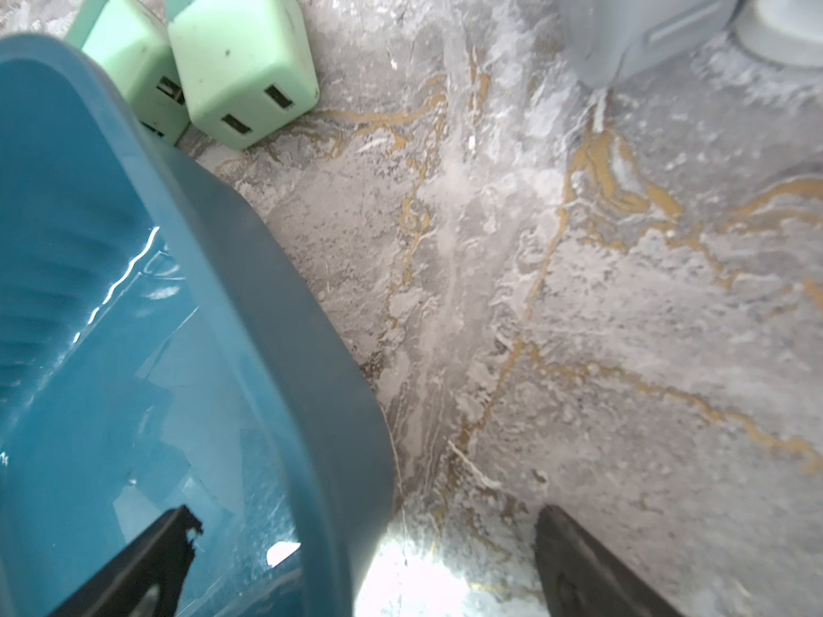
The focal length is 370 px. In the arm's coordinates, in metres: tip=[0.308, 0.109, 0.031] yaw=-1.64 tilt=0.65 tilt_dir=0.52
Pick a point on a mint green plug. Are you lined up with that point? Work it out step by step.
Mint green plug: pixel (238, 42)
Going straight down, the gripper lands at: (395, 501)
Gap right in the image ≈ -0.039 m
Gap up in the image ≈ 0.130 m
Image right, in the arm's axes = (cos(yaw), sin(yaw)) = (cos(-1.64), sin(-1.64)) = (-0.069, -0.998)
Image up, in the arm's axes = (-sin(yaw), cos(yaw)) = (0.998, -0.069)
Move = gap right × image right + gap up × image up = -0.039 × (-0.069, -0.998) + 0.130 × (0.998, -0.069) = (0.132, 0.030) m
Target = tip + move = (0.308, 0.109) + (0.132, 0.030) = (0.440, 0.139) m
Distance to move = √(0.132² + 0.030²) = 0.135 m
Lined up (within 0.02 m)? 0.135 ≥ 0.02, so no
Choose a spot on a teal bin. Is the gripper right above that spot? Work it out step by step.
Teal bin: pixel (108, 364)
Going straight down, the gripper lands at: (395, 501)
Gap right in the image ≈ -0.134 m
Gap up in the image ≈ 0.037 m
Image right, in the arm's axes = (cos(yaw), sin(yaw)) = (cos(-1.64), sin(-1.64)) = (-0.069, -0.998)
Image up, in the arm's axes = (-sin(yaw), cos(yaw)) = (0.998, -0.069)
Move = gap right × image right + gap up × image up = -0.134 × (-0.069, -0.998) + 0.037 × (0.998, -0.069) = (0.046, 0.131) m
Target = tip + move = (0.308, 0.109) + (0.046, 0.131) = (0.354, 0.240) m
Distance to move = √(0.046² + 0.131²) = 0.139 m
Lined up (within 0.02 m)? 0.139 ≥ 0.02, so no
